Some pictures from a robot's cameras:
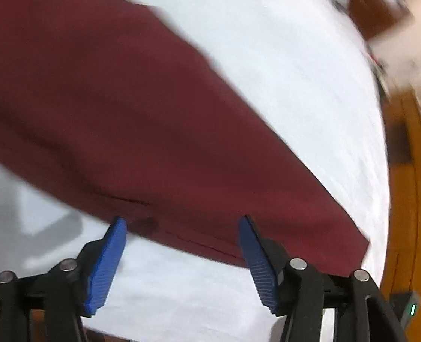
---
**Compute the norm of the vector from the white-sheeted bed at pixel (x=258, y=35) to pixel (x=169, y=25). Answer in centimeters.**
18.5

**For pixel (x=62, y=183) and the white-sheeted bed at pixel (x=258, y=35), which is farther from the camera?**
white-sheeted bed at pixel (x=258, y=35)

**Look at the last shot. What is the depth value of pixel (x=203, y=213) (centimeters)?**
19.2

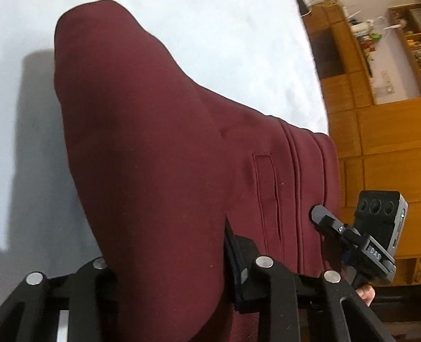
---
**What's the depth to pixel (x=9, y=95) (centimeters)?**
11.1

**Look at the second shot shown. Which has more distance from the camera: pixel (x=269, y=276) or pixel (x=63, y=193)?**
pixel (x=63, y=193)

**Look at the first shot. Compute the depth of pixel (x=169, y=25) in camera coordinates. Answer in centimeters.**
22.0

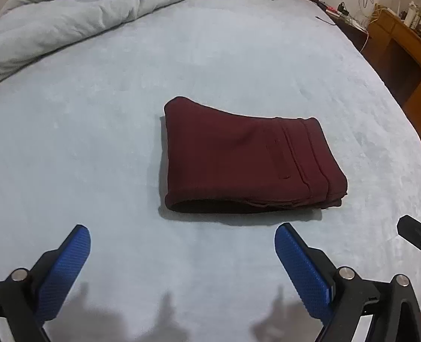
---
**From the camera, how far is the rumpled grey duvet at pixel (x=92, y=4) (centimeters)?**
46.4

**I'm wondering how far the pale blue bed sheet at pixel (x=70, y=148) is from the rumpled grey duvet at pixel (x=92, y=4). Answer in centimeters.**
46.7

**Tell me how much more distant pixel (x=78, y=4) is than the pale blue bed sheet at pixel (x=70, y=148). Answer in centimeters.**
12.9

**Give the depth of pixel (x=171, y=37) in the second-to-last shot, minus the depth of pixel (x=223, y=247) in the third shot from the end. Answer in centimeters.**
5.3

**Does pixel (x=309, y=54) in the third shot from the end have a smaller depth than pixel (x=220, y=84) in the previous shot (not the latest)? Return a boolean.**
false

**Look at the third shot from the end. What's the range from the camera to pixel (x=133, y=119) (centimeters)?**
16.8

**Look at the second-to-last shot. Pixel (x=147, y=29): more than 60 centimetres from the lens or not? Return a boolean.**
false

